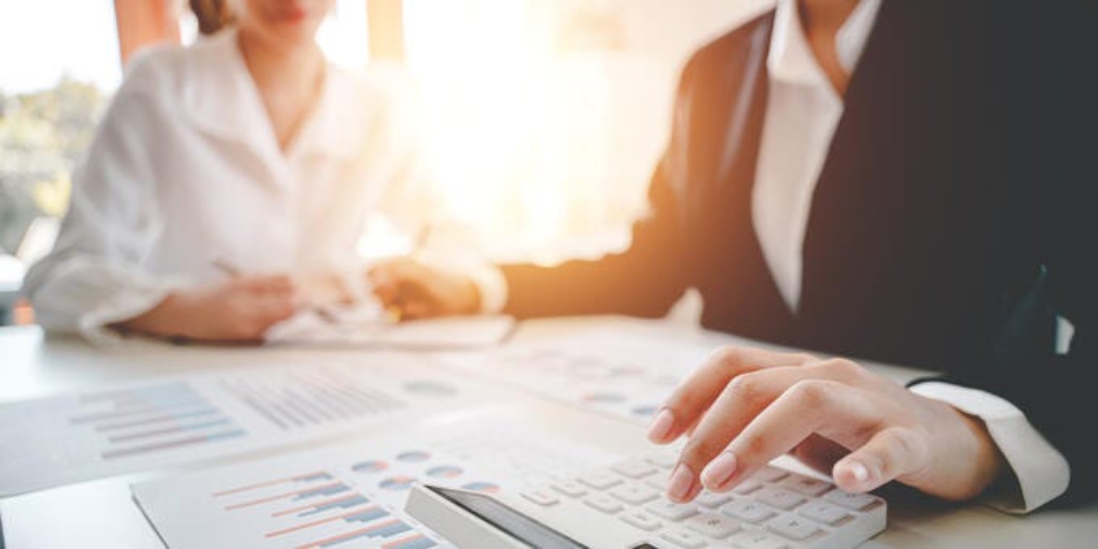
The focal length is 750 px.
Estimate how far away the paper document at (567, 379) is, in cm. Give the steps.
Edge pixels: (450, 358), (677, 388)
True size: about 23.7 cm
Size in the image = sqrt((677 - 450)^2 + (388 - 358)^2) = 229 px
Depth = focal length * true size / size in the image = 750 * 23.7 / 229 = 77.6 cm
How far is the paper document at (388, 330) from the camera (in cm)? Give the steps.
Edge pixels: (272, 329), (513, 332)
True size: about 31.2 cm
Size in the image = sqrt((513 - 272)^2 + (332 - 329)^2) = 241 px
Depth = focal length * true size / size in the image = 750 * 31.2 / 241 = 97.1 cm
